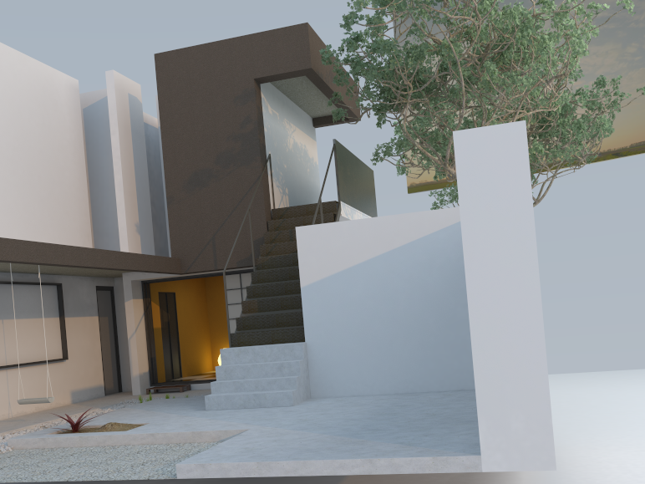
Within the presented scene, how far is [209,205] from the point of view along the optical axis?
12.4 meters

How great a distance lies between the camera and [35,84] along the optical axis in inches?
492

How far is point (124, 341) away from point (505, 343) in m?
10.3

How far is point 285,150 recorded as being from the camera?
1358cm

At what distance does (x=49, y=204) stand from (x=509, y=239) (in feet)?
30.8

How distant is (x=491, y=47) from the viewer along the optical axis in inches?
425

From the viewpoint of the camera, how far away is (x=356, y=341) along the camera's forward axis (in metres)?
9.37

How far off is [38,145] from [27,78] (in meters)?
1.08

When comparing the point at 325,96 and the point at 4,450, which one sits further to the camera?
the point at 325,96

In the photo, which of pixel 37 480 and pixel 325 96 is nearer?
pixel 37 480

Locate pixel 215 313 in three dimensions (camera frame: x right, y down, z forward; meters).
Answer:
(-2.34, 1.56, 15.96)

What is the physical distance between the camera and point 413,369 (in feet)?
30.0

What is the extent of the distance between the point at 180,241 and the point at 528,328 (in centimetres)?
844

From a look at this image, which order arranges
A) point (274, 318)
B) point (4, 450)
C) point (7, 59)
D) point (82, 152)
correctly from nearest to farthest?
point (4, 450), point (274, 318), point (7, 59), point (82, 152)

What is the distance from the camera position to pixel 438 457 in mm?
5063

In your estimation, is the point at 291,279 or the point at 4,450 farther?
the point at 291,279

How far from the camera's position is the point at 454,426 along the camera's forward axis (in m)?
6.28

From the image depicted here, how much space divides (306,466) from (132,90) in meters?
10.3

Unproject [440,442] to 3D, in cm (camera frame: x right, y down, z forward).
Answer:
(91, 154, 559)

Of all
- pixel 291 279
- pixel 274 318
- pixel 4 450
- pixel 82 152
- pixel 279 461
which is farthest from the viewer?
pixel 82 152

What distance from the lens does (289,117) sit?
14.1 metres

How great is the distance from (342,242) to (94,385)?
6054 mm

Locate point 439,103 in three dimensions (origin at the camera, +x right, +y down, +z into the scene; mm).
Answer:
(1750, -2054, 11299)
